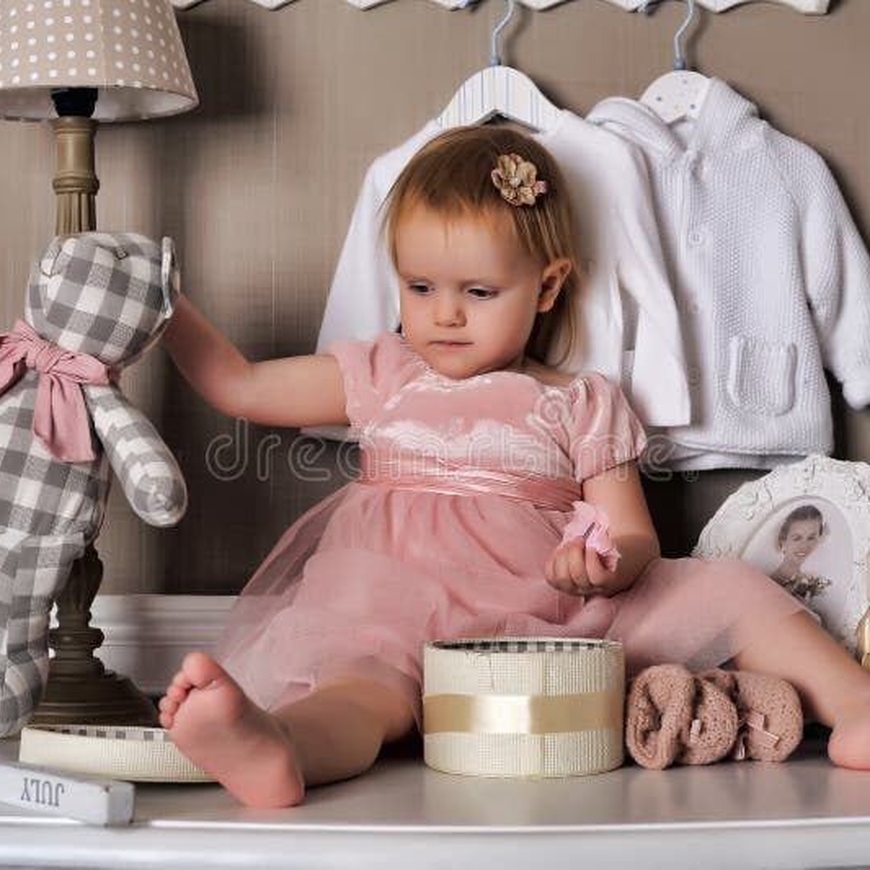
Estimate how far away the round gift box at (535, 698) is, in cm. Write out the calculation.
Edges: (420, 708), (624, 708)
Physical size ≈ 15.0 cm
Apparent size = 624 - 420 = 204 px
Focal length ≈ 1530 px
Distance = focal length × physical size / apparent size = 1530 × 15.0 / 204 = 112.5 cm
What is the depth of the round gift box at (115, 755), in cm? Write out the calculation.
Edges: (18, 761), (202, 770)
Physical size ≈ 12.8 cm
Apparent size = √((202 - 18)² + (770 - 761)²) = 184 px
Distance = focal length × physical size / apparent size = 1530 × 12.8 / 184 = 106.4 cm
